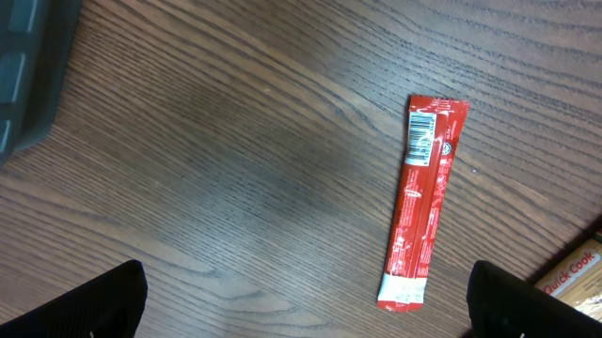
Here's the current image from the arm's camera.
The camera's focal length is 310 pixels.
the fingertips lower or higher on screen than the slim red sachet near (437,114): lower
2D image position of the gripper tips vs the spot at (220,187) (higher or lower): lower
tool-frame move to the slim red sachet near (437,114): right 8.4 cm, up 2.1 cm, forward 11.3 cm
